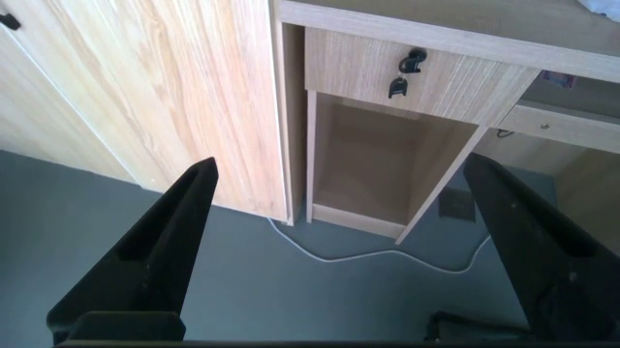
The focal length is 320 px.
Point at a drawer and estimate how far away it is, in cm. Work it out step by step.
Pixel: (466, 88)
Endpoints: (306, 59), (518, 98)
Apparent size = √((518 - 306)² + (98 - 59)²) = 216 px
Physical size ≈ 30.3 cm
Distance from the camera = focal length × physical size / apparent size = 320 × 30.3 / 216 = 44.9 cm
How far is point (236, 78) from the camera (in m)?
0.476
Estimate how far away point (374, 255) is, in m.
0.977
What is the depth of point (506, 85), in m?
0.423
